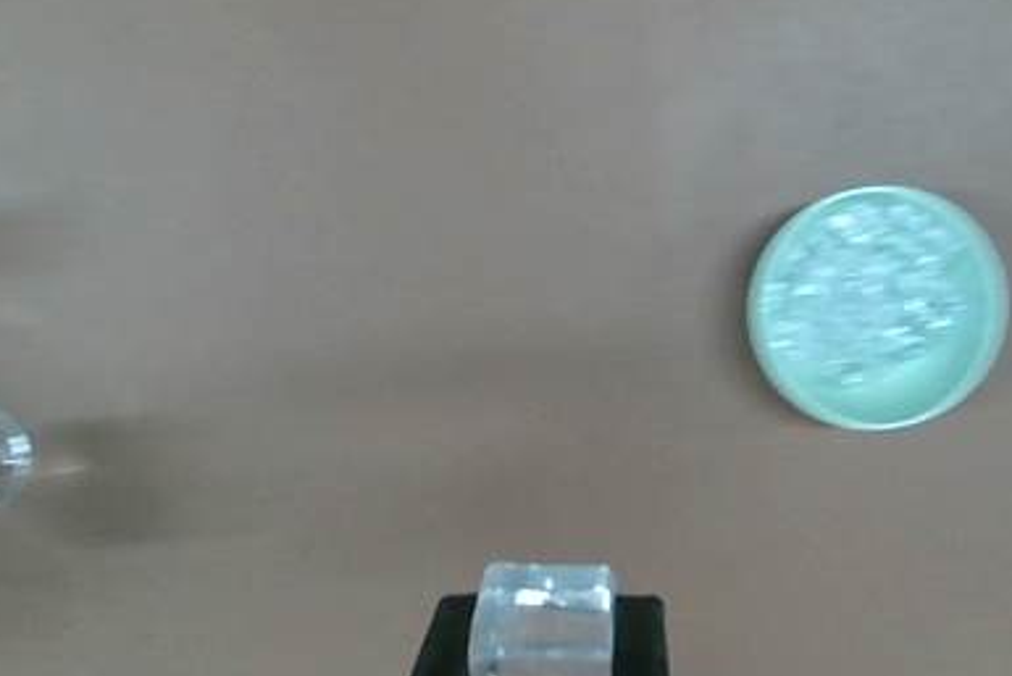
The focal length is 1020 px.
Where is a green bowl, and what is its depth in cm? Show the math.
Pixel: (905, 393)
Edges: (747, 309), (1008, 309)
Span in the image = 1008 - 747 = 261 px
True span ≈ 14.3 cm
Depth = focal length · true span / span in the image = 1020 · 14.3 / 261 = 55.9 cm
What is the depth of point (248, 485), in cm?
64.0
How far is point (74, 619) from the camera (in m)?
0.66
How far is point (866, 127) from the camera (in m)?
0.60
